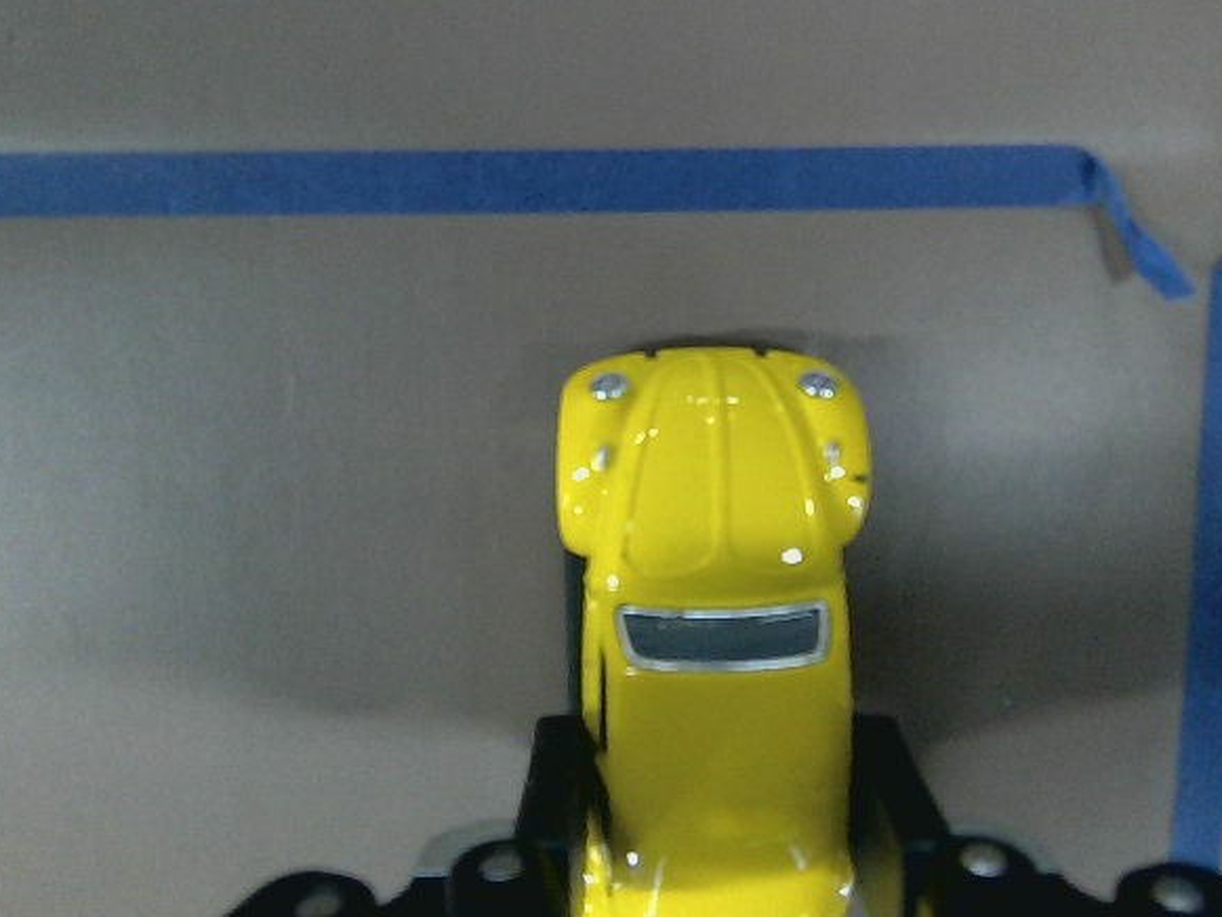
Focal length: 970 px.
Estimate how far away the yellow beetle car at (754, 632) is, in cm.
14.2
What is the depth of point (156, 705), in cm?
17.5
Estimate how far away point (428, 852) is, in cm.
18.1
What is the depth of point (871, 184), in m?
0.17
